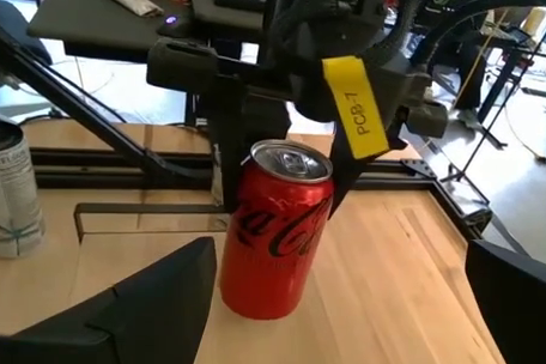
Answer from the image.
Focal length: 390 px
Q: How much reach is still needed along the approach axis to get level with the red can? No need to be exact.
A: 12 cm from the fingertips.
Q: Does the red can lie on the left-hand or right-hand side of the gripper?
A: Should be left.
